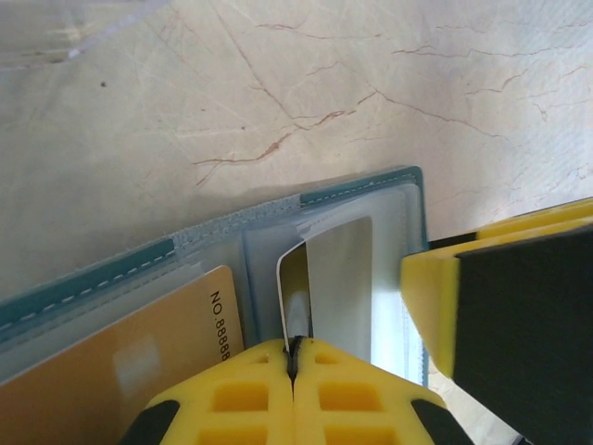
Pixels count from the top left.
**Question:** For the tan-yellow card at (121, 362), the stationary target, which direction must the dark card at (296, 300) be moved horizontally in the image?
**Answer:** left

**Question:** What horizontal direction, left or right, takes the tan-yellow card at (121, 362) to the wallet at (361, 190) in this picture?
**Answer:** right

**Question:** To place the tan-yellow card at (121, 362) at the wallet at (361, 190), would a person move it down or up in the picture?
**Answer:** up

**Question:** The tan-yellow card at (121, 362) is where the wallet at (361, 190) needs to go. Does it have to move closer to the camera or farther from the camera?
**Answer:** closer

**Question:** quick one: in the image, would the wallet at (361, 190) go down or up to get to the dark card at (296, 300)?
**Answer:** down

